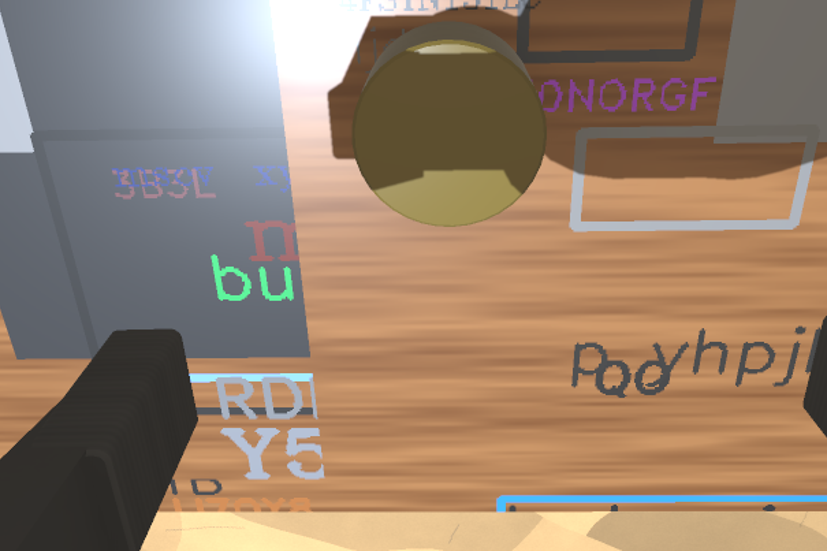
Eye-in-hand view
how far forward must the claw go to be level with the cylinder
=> About 6.7 cm
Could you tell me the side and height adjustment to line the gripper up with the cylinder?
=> 0.6 cm left, 1.9 cm up
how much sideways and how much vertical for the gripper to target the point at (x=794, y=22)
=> 8.2 cm right, 3.9 cm up
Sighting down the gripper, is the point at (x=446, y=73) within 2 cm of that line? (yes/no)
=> No
